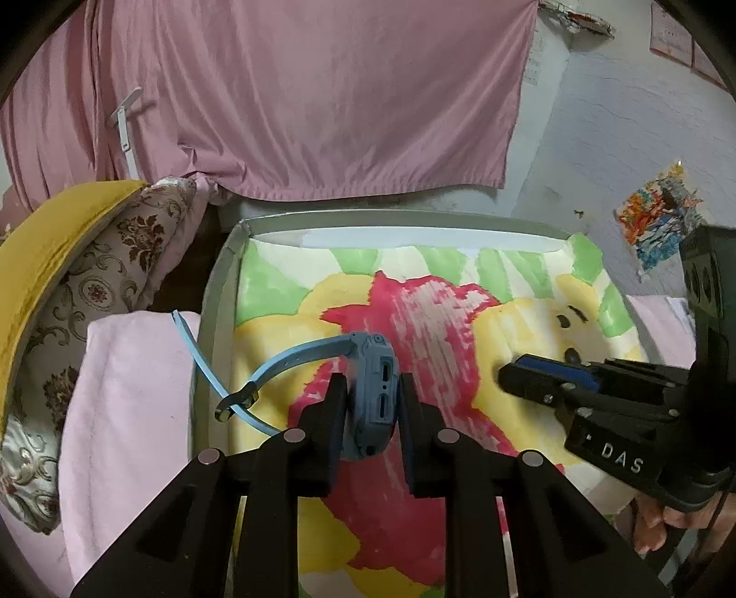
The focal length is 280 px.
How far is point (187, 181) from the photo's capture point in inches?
25.35

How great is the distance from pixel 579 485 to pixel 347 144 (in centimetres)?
110.7

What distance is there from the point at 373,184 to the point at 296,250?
97.2 cm

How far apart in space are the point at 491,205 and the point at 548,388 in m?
1.356

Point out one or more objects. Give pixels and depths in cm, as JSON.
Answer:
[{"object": "pink hanging sheet", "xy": [299, 92], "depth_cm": 72.8}, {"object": "blue smartwatch", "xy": [374, 395], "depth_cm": 10.4}, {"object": "cartoon-print cloth", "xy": [414, 313], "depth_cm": 19.1}]

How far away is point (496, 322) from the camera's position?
7.74 inches

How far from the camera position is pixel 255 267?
7.44 inches

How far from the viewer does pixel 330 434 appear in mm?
82

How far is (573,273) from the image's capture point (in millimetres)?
254

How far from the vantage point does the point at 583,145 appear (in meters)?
0.743

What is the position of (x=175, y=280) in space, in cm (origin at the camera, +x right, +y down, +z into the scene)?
(-57.6, -8.8, 69.1)

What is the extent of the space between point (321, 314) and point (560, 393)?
0.492 ft

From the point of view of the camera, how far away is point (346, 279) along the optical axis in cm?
20.5

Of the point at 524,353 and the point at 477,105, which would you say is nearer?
the point at 524,353

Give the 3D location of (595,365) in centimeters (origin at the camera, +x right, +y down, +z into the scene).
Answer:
(15.0, 3.6, 14.1)

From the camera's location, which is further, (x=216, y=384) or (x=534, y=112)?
(x=534, y=112)

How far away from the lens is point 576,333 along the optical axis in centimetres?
20.0

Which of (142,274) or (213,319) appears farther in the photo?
(142,274)
